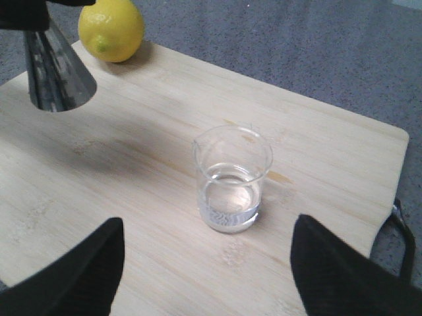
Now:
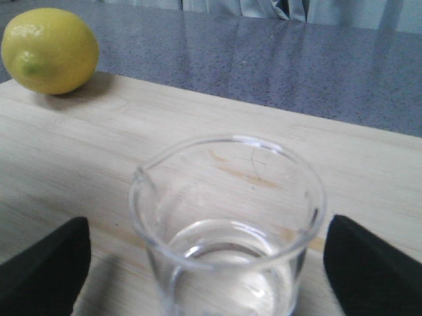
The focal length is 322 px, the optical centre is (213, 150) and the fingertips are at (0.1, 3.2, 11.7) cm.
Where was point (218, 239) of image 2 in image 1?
[226, 172]
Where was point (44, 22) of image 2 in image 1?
[111, 13]
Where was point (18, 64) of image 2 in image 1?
[93, 44]
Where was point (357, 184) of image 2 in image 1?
[310, 145]
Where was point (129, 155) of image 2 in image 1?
[171, 116]
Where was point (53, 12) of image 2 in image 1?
[116, 4]
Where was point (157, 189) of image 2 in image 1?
[200, 147]
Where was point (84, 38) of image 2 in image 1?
[136, 23]
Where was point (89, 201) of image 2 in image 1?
[151, 145]
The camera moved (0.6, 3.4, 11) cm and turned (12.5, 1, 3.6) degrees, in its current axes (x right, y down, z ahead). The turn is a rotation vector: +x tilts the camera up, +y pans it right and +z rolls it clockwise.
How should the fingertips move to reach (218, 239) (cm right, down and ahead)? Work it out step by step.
Same point in image 1: (226, 172)
Lens distortion: small
Corrected for the turn = (226, 172) rotated by (-12.5, -1, -3.6) degrees = (224, 244)
Disparity in x = 224 - 218 = 6 px, too small to triangulate
Estimated depth ≈ 14.2 cm
Right of the camera = (x - centre x) × depth / focal length = (218 - 213) × 14.2 / 322 = 0.2 cm
Down from the camera = (y - centre y) × depth / focal length = (239 - 150) × 14.2 / 322 = 3.9 cm
From the fingertips = (right, down, depth) - fingertips = (0.2, 3.9, 14.2) - (0.1, 3.2, 11.7) = (0.1, 0.7, 2.5) cm
Would the fingertips close on that exact spot? no
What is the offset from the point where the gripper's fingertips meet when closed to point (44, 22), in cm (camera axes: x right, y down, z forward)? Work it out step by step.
Same point in image 1: (111, 13)
Lens distortion: small
Corrected for the turn = (111, 13) rotated by (-12.5, -1, -3.6) degrees = (106, 96)
Disparity in y = 96 - 22 = 74 px
Pixels from centre = 96 - 150 = -54 px
Depth = (focal length × move down - pixels from centre × move ahead) / disparity = (322 × 3.4 - (-54) × 11) / 74 = (1094.8 - (-594)) / 74 = 1688.8 / 74 = 22.8 cm
Right of the camera = (x - centre x) × depth / focal length = (44 - 213) × 22.8 / 322 = -12.0 cm
Down from the camera = (y - centre y) × depth / focal length = (22 - 150) × 22.8 / 322 = -9.1 cm
From the fingertips = (right, down, depth) - fingertips = (-12.0, -9.1, 22.8) - (0.1, 3.2, 11.7) = (-12.1, -12.3, 11.1) cm
Would the fingertips close on that exact spot? no
